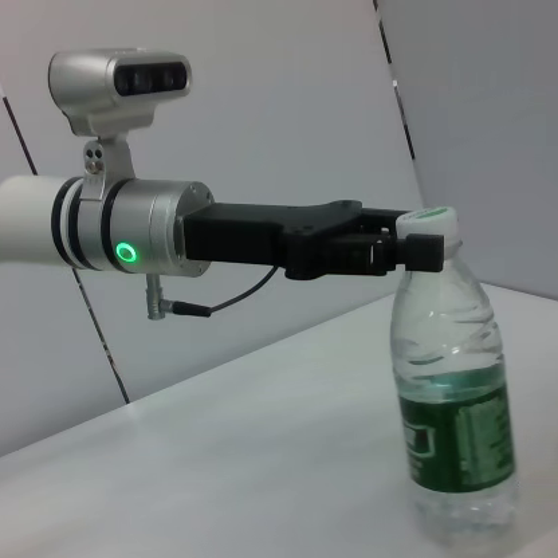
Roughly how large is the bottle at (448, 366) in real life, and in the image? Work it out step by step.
Real size: about 19.6 cm
Edge pixels: (427, 209), (472, 543)
Apparent size = sqrt((472 - 427)^2 + (543 - 209)^2) = 337 px
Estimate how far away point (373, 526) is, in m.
0.531
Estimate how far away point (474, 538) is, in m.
0.475
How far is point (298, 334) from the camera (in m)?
0.948
